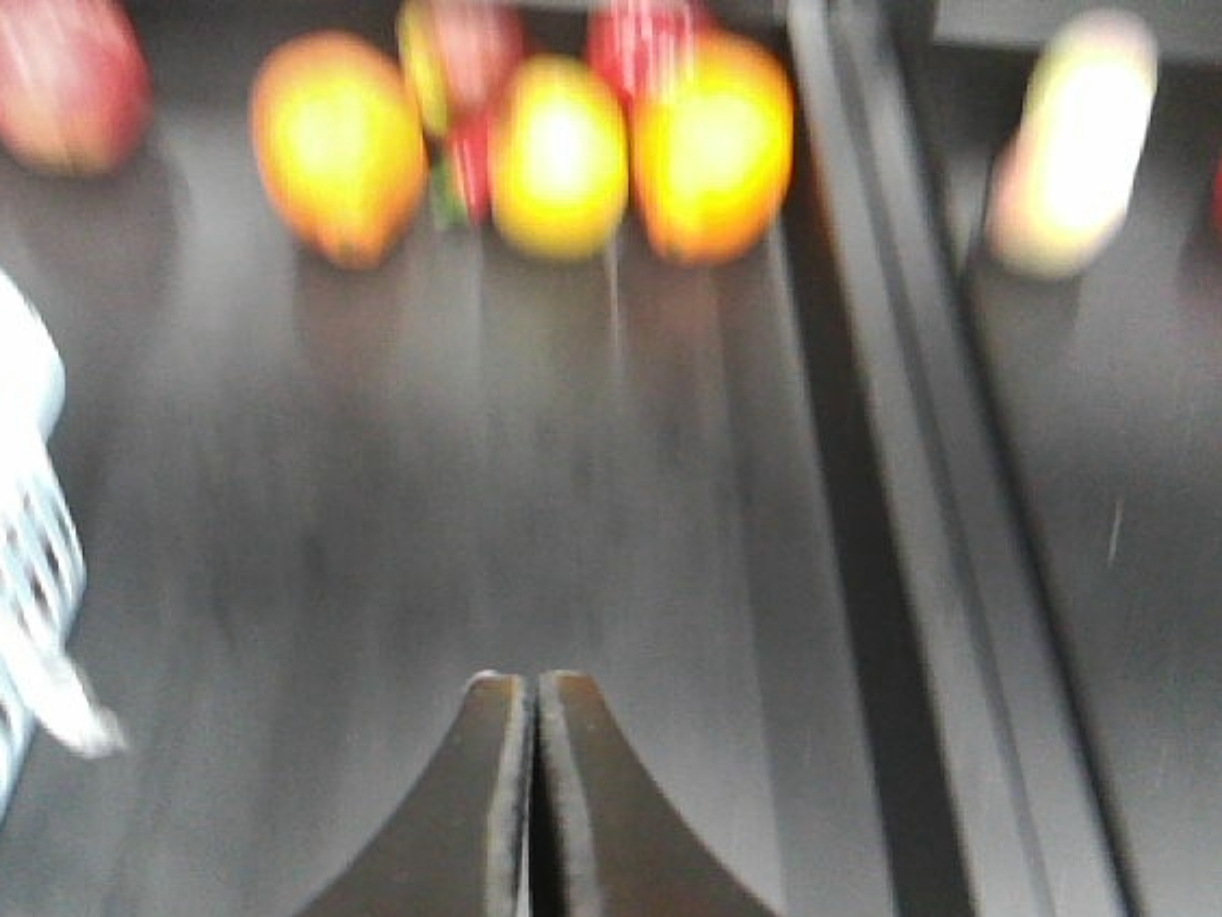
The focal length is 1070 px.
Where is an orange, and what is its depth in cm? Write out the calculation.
Location: (334, 120)
Edges: (259, 166), (421, 133)
Apparent size = sqrt((421 - 259)^2 + (166 - 133)^2) = 165 px
True size ≈ 9.0 cm
Depth = focal length * true size / apparent size = 1070 * 9.0 / 165 = 58.4 cm
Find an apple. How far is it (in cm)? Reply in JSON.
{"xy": [61, 85], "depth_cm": 60.5}
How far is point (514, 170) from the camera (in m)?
0.600
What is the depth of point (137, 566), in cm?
49.9
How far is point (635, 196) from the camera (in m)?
0.654
